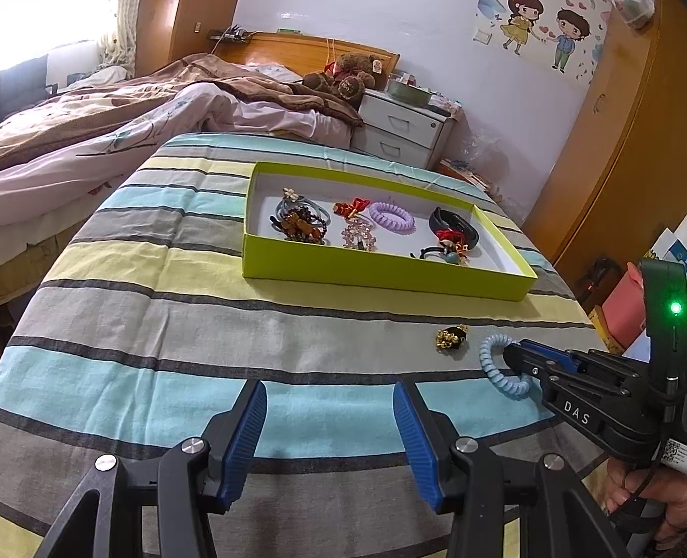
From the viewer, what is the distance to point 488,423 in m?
0.166

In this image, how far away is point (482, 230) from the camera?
0.363 m

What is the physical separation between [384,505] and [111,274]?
21.7 cm

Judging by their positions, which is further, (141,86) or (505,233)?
(141,86)

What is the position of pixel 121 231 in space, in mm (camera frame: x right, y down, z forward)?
(-181, -44, 203)

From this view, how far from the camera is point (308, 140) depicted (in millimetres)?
1126

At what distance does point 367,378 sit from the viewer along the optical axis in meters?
0.173

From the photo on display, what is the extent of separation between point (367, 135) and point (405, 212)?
1181 millimetres

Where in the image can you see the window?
[10, 24]

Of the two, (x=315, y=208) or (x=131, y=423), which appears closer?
(x=131, y=423)

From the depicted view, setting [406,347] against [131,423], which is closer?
[131,423]

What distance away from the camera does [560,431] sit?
17.1 cm

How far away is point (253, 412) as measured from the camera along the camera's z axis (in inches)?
3.79

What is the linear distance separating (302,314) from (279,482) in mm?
108

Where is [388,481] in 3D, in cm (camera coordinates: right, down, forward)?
(2.3, 9.8, 12.6)

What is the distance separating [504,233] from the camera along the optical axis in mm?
434

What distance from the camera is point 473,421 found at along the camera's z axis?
16.5 centimetres

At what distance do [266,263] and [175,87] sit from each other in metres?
1.534
